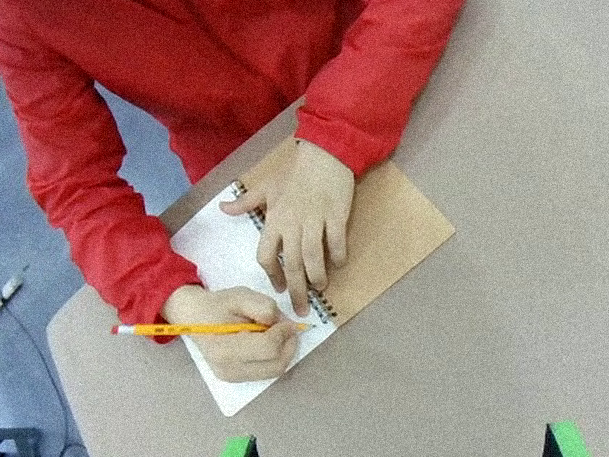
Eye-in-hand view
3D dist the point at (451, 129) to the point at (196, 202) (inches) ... 11.4
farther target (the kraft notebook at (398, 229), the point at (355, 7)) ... point at (355, 7)
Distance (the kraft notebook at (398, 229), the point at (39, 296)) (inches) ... 72.2
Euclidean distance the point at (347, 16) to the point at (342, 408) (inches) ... 18.7
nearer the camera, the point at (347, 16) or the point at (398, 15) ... point at (398, 15)
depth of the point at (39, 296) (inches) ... 74.6
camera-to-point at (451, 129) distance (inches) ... 19.5
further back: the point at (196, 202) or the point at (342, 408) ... point at (196, 202)
